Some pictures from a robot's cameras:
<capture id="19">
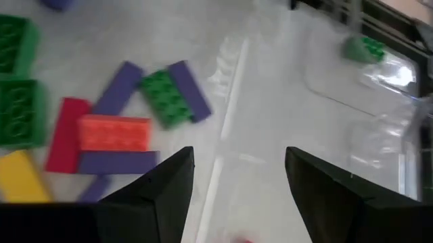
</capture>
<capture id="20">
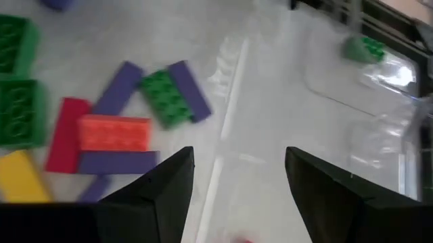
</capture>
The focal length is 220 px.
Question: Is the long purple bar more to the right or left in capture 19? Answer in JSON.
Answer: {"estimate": "left"}

